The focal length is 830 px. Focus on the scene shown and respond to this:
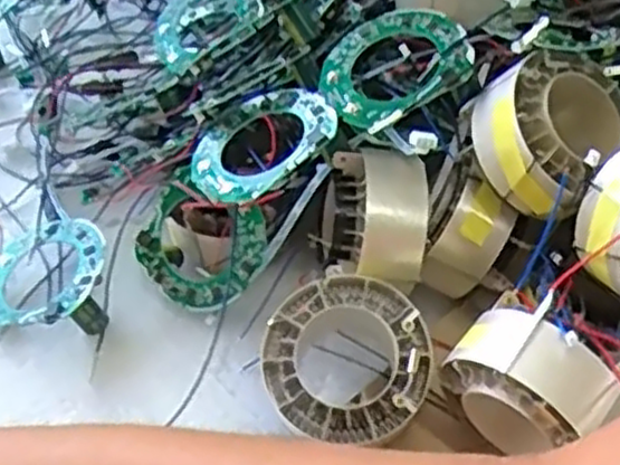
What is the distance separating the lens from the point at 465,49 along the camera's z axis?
0.346 m

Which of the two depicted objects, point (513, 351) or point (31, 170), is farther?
point (31, 170)

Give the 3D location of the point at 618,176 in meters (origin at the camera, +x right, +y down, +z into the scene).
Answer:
(0.119, -0.022, 0.319)

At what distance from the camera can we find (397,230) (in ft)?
1.116

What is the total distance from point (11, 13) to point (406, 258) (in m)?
0.338

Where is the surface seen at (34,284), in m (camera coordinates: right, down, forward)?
(-0.134, 0.025, 0.405)

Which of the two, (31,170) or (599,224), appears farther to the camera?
(31,170)

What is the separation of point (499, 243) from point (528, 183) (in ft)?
0.116

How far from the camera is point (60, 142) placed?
1.462ft

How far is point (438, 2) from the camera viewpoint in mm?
384

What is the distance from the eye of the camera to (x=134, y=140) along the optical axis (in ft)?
1.430

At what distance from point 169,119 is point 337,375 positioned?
0.156 metres

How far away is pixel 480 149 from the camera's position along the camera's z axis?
0.337 metres

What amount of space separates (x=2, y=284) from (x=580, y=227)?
26.4 centimetres

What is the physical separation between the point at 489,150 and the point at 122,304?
187 millimetres

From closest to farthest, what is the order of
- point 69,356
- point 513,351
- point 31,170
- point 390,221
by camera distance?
point 513,351 < point 390,221 < point 69,356 < point 31,170

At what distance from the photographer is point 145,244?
392 mm

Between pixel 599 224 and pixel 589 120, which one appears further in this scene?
pixel 589 120

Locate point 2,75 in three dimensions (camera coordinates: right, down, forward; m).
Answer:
(-0.188, -0.096, 0.510)

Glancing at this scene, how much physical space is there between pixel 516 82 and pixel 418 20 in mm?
64

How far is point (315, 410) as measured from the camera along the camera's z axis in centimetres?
31.4

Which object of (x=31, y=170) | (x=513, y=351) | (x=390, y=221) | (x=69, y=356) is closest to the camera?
(x=513, y=351)

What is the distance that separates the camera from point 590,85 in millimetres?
337
